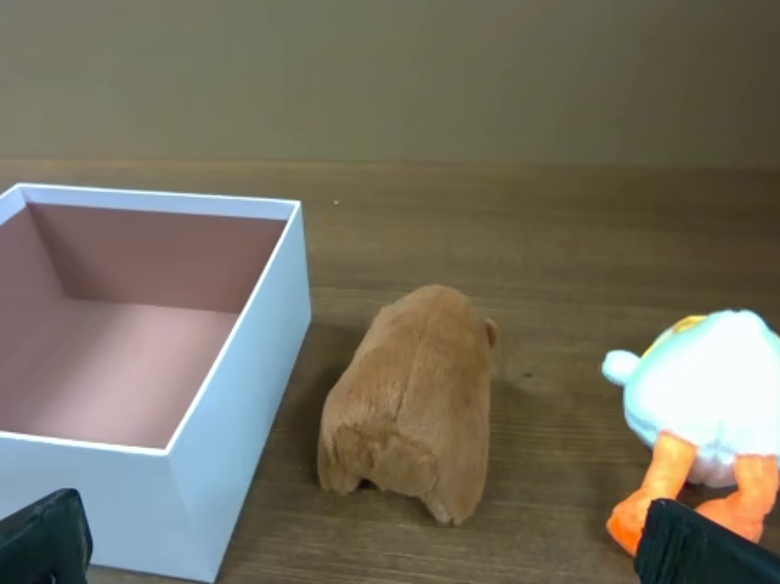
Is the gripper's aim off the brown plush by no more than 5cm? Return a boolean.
false
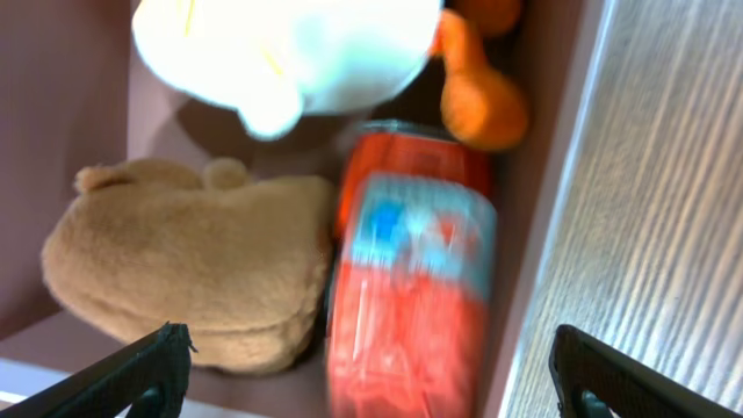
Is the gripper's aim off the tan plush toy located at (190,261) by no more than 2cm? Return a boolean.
false
